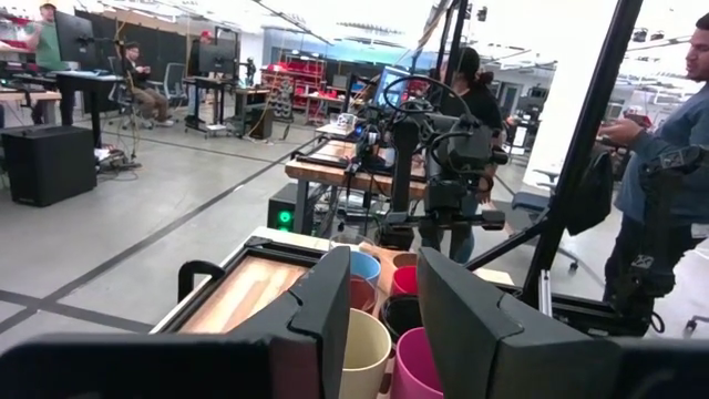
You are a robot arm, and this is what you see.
depth to the surface at column 559, row 269	3.07 metres.
the surface at column 37, row 221 to the surface at column 559, row 269 dist	4.17 metres.
the surface at column 17, row 182 distance from viewpoint	2.78 metres.
the surface at column 557, row 137 minus the surface at column 275, row 368 depth	3.59 metres.
viewer distance to the surface at column 625, row 320	0.87 metres.
the surface at column 275, row 368 ↔ the surface at column 17, row 182 distance	3.81 metres.
